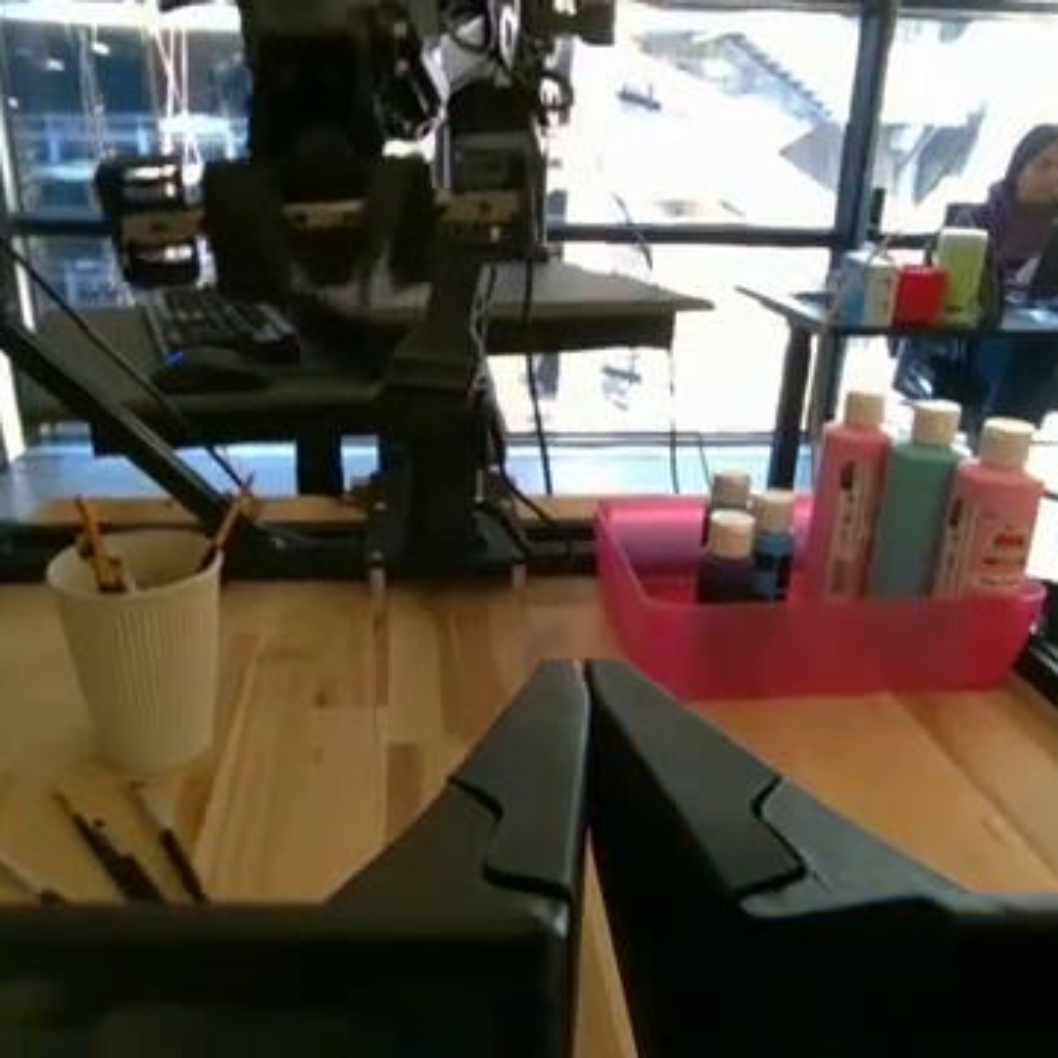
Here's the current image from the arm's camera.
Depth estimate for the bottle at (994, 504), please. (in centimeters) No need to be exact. Approx. 55cm.
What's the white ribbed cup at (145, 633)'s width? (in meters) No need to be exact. Approx. 0.07m.
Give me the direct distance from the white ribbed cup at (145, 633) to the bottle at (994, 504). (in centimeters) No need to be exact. Approx. 47cm.
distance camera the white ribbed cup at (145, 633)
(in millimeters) Approx. 454mm.
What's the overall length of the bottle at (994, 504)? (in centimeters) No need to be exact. Approx. 11cm.
